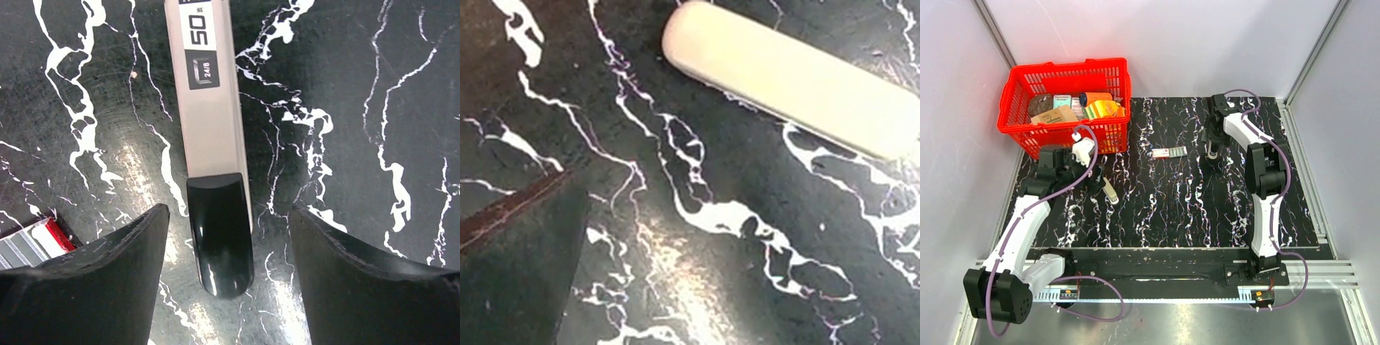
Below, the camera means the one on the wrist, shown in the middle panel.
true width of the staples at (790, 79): 2.9 cm
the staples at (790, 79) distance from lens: 25.4 cm
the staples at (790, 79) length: 10.5 cm
